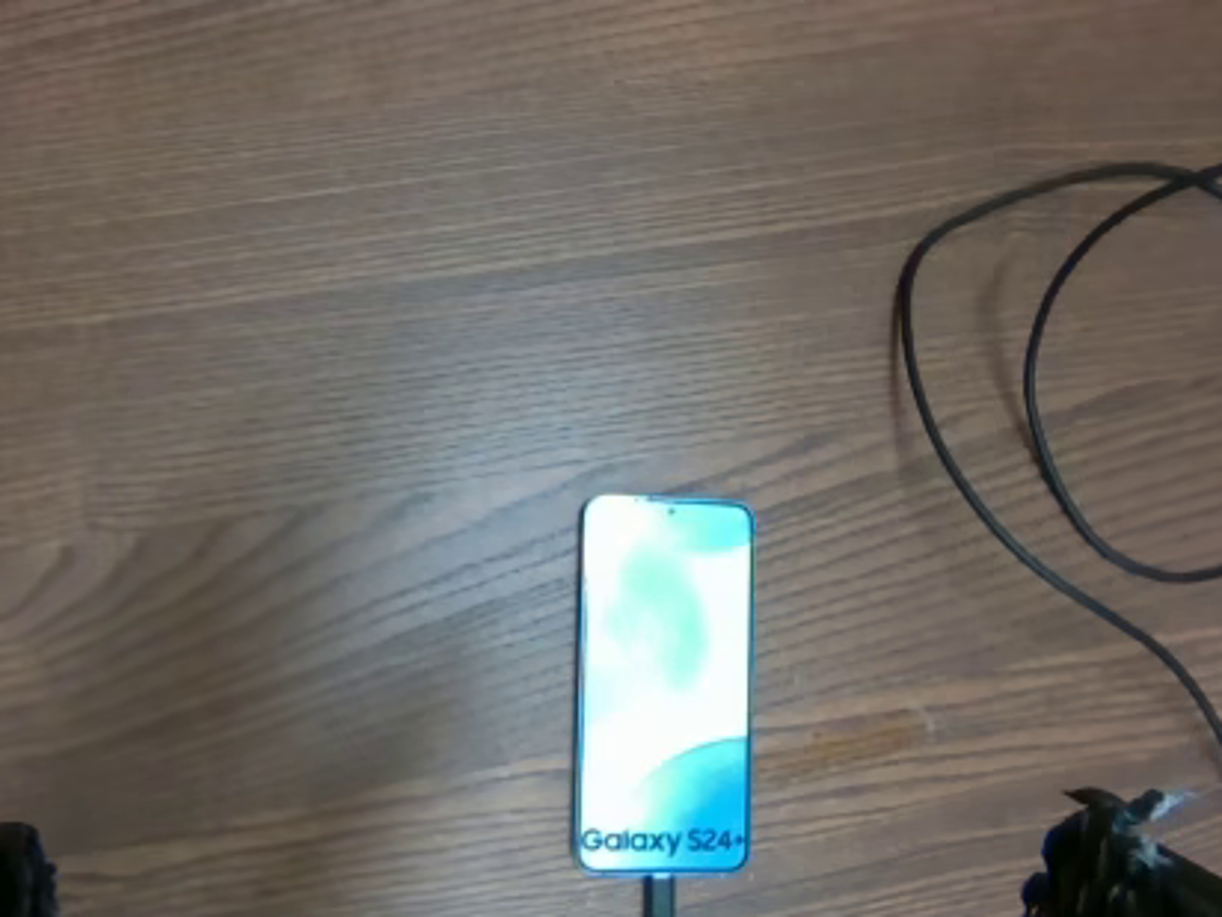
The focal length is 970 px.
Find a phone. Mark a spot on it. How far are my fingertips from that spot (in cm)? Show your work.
Where the fingertips would meet: pixel (511, 877), depth ≈ 9.5 cm
Phone: pixel (668, 547), depth ≈ 41.6 cm
Forward = object depth − fingertip depth = 41.6 − 9.5 = 32.1 cm
Right of the fingertips ≈ 6.4 cm
Down from the fingertips ≈ -2.9 cm
Straight-line distance = √(forward² + right² + down²) = √(32.1² + 6.4² + (-2.9)²) = 32.9 cm
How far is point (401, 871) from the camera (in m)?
0.398
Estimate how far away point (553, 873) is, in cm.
40.6
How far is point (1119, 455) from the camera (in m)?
0.460
